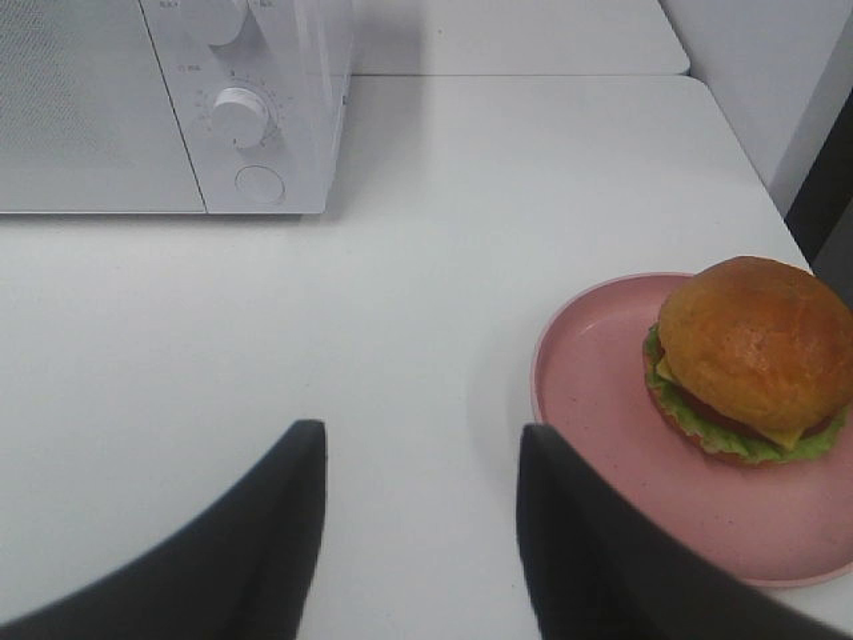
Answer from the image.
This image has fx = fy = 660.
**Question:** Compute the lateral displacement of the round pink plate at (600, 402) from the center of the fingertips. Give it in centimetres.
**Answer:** It's 11.2 cm to the right.

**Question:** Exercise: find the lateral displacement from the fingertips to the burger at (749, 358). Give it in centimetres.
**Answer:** Just about 16.6 cm to the right.

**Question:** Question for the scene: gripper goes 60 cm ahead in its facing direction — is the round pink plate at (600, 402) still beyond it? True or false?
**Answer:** False

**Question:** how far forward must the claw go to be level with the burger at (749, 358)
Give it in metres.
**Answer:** It's 0.199 m.

